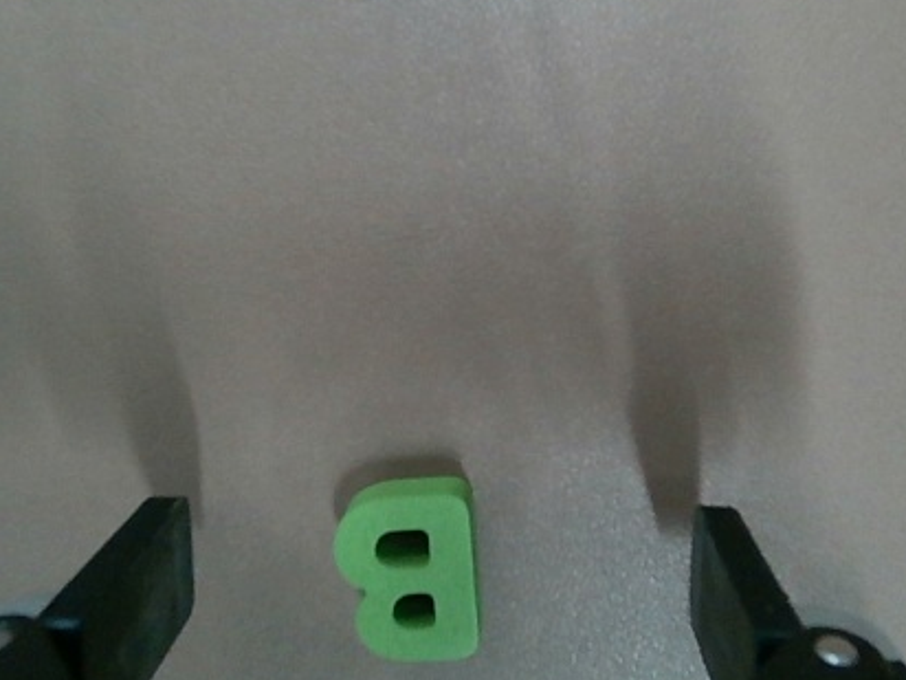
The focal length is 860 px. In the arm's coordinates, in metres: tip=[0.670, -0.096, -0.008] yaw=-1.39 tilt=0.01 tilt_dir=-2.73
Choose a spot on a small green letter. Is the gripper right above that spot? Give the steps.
Small green letter: at (405, 542)
Going straight down, the gripper lands at: (443, 545)
Error right in the image ≈ -0.007 m
Error up in the image ≈ 0.003 m
Image right, in the arm's axes = (cos(yaw), sin(yaw)) = (cos(-1.39), sin(-1.39)) = (0.180, -0.984)
Image up, in the arm's axes = (-sin(yaw), cos(yaw)) = (0.984, 0.180)
Move = error right × image right + error up × image up = -0.007 × (0.180, -0.984) + 0.003 × (0.984, 0.180) = (0.002, 0.007) m
New position = tip + move = (0.670, -0.096) + (0.002, 0.007) = (0.672, -0.089) m
Length of the move = √(0.002² + 0.007²) = 0.007 m
Lined up (within 0.02 m)? 0.007 < 0.02, so yes
